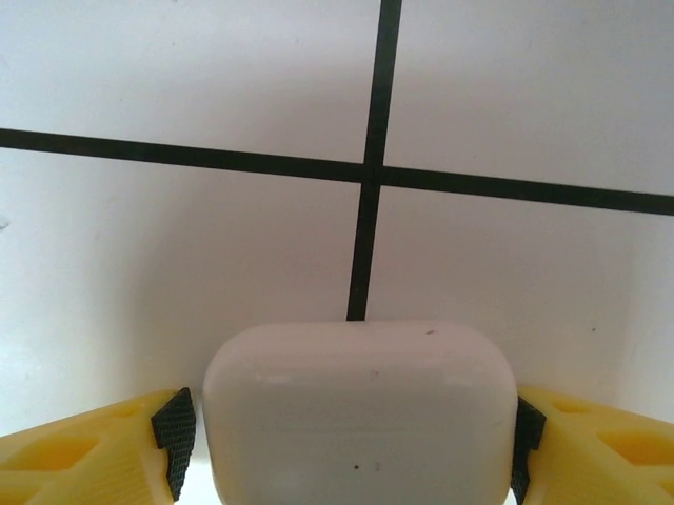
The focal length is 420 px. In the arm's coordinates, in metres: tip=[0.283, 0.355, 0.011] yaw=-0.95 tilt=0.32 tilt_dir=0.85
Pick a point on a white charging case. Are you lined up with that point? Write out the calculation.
White charging case: pixel (358, 405)
Where the gripper would land: (345, 410)
Error right in the image ≈ 0.003 m
Error up in the image ≈ 0.011 m
Image right, in the arm's axes = (cos(yaw), sin(yaw)) = (cos(-0.95), sin(-0.95)) = (0.582, -0.813)
Image up, in the arm's axes = (-sin(yaw), cos(yaw)) = (0.813, 0.582)
Move = error right · image right + error up · image up = 0.003 · (0.582, -0.813) + 0.011 · (0.813, 0.582) = (0.011, 0.004) m
Goal = tip + move = (0.283, 0.355) + (0.011, 0.004) = (0.294, 0.359) m
Length of the move = √(0.011² + 0.004²) = 0.012 m
Lined up (within 0.02 m)? 0.012 < 0.02, so yes
